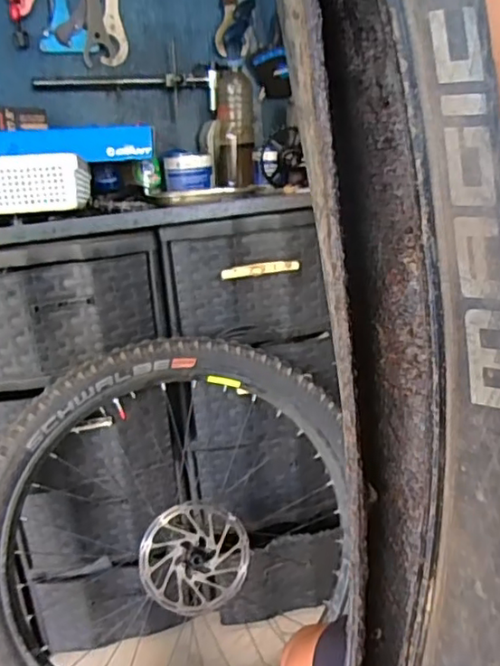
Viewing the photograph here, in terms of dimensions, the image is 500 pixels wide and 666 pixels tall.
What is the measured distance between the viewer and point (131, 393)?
37.48 inches

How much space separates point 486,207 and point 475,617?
0.142 metres

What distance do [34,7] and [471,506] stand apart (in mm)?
1281

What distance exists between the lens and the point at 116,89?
1.255 meters

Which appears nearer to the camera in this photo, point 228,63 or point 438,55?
point 438,55

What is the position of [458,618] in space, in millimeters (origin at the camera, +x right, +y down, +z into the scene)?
(71, 97, 202)

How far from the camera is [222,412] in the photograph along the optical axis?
1081mm

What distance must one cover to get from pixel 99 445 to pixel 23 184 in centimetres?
44.2

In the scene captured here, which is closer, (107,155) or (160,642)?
(107,155)

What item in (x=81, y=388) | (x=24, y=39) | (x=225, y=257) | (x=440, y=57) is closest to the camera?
(x=440, y=57)

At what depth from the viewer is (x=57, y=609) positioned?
3.591ft

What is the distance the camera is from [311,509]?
46.77 inches

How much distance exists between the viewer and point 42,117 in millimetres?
1157

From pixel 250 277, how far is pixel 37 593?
2.344 ft

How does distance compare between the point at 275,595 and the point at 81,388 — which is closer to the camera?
the point at 81,388

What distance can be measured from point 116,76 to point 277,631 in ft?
3.877

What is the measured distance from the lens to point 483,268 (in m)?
0.219

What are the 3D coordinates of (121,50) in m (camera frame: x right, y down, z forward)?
(-0.272, -0.597, 1.254)

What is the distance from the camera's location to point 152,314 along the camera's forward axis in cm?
102.1

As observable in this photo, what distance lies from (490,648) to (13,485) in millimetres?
818

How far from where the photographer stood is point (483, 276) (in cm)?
22.0

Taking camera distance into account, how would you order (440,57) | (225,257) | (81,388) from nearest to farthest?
(440,57) → (81,388) → (225,257)

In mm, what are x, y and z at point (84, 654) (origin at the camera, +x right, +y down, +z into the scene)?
(-325, 632, 1128)
